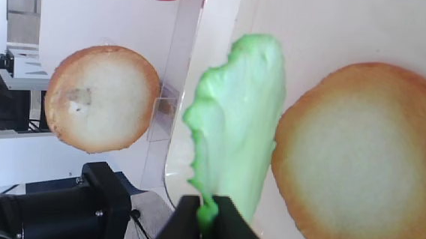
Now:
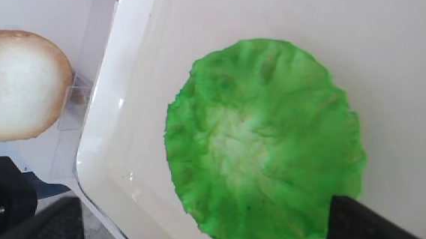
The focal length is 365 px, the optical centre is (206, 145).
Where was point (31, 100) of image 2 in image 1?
[123, 112]
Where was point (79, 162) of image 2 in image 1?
[168, 174]
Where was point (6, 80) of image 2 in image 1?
[99, 95]
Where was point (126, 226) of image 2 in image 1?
out of view
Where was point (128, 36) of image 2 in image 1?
[213, 43]
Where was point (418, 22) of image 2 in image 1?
out of view
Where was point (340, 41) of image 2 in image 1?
out of view
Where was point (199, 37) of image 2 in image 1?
[291, 39]
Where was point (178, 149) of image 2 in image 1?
moved
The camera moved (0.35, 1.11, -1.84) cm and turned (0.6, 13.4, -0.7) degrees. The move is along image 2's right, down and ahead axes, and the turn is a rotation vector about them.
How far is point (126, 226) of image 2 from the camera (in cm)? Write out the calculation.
In image 1: out of view, so can't triangulate
Depth ~ 27.9 cm
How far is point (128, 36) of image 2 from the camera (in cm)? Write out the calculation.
In image 1: (213, 43)
Lens distortion: small
With the camera's turn undone = (213, 43) rotated by (-0.6, -13.4, 0.7) degrees = (128, 44)
Parallax in y = 44 - 36 = 8 px, too small to triangulate
Depth ~ 27.8 cm
